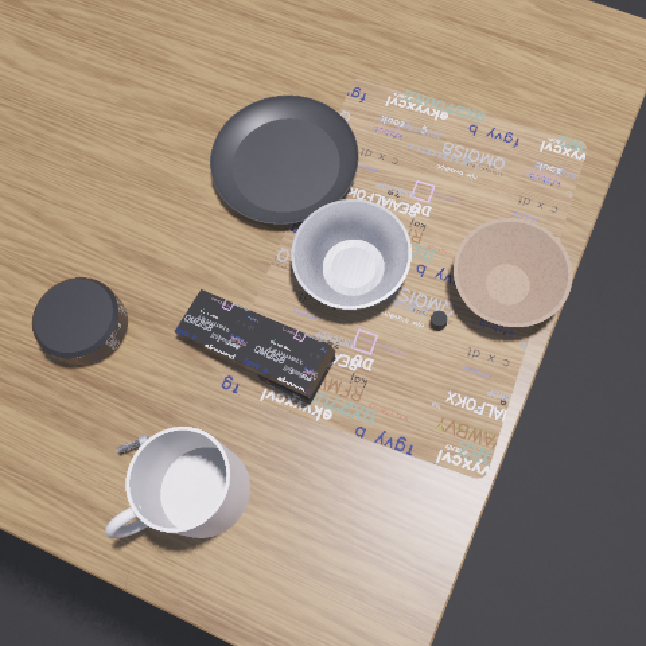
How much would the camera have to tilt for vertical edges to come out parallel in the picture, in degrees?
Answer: 70
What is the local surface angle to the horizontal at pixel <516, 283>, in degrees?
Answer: 0
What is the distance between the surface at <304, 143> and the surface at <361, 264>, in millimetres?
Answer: 161
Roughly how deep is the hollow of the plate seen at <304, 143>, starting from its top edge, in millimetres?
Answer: 14
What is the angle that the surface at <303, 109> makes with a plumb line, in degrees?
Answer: 59
